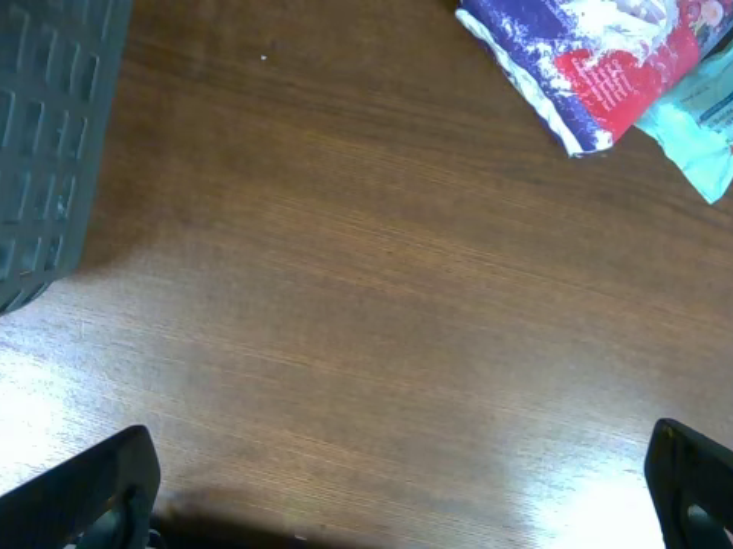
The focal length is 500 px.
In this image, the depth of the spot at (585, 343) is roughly 36 cm.
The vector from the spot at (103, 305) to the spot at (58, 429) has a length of 10 cm.
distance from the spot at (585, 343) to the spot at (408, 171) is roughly 18 cm
